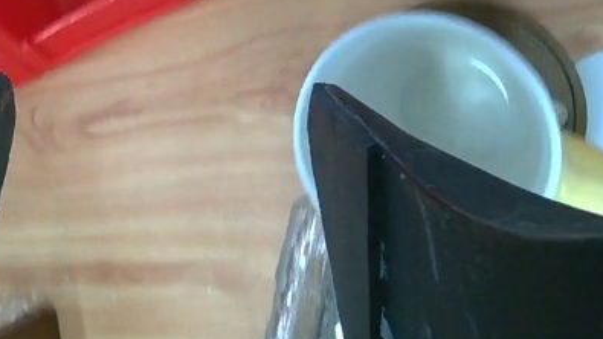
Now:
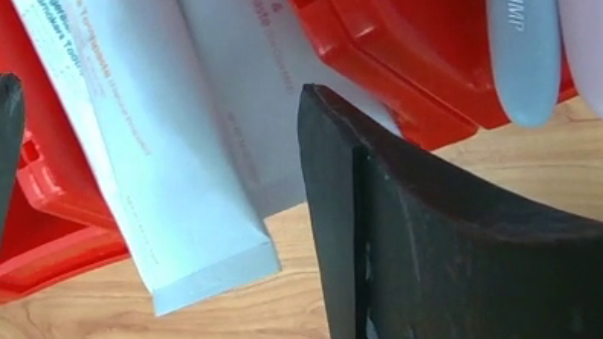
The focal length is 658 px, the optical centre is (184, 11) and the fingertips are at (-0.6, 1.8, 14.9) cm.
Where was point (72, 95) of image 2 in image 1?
out of view
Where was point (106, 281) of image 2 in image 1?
[113, 75]
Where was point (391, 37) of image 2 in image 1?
out of view
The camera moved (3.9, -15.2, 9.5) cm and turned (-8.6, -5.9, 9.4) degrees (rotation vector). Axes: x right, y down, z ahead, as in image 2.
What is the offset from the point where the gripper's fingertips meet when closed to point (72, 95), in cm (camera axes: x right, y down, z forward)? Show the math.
In image 1: out of view, so can't triangulate
Estimated depth: about 20.9 cm
Right of the camera = (x - centre x) * depth / focal length = (72 - 184) * 20.9 / 658 = -3.6 cm
Down from the camera = (y - centre y) * depth / focal length = (95 - 11) * 20.9 / 658 = 2.7 cm
From the fingertips = (right, down, depth) - fingertips = (-3.6, 2.7, 20.9) - (-0.6, 1.8, 14.9) = (-3.0, 0.9, 6.0) cm
Between the fingers? no
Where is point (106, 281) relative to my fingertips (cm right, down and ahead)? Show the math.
In image 1: (113, 75)
Lens distortion: small
With the camera's turn undone = (113, 75) rotated by (8.6, 5.9, -9.4) degrees = (184, -19)
Parallax in y = -19 - 281 = -300 px
Pixels from centre = -19 - 11 = -30 px
Depth = (focal length * move down - pixels from centre * move ahead) / parallax = (658 * (-15.2) - (-30) * 9.5) / (-300) = (-10001.6 - (-285)) / (-300) = -9716.6 / (-300) = 32.4 cm
Right of the camera = (x - centre x) * depth / focal length = (106 - 184) * 32.4 / 658 = -3.8 cm
Down from the camera = (y - centre y) * depth / focal length = (281 - 11) * 32.4 / 658 = 13.3 cm
From the fingertips = (right, down, depth) - fingertips = (-3.8, 13.3, 32.4) - (-0.6, 1.8, 14.9) = (-3.2, 11.5, 17.5) cm
Between the fingers? no
